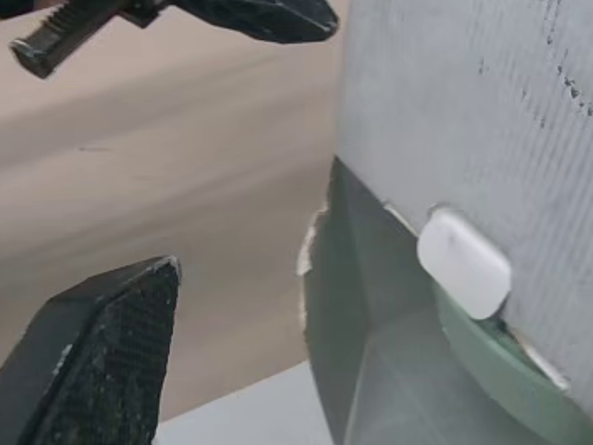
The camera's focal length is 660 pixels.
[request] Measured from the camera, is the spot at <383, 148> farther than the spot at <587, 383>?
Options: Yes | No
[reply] Yes
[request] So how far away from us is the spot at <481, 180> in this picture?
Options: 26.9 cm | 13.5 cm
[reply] 13.5 cm
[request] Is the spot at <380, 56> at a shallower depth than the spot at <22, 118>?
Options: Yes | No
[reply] Yes
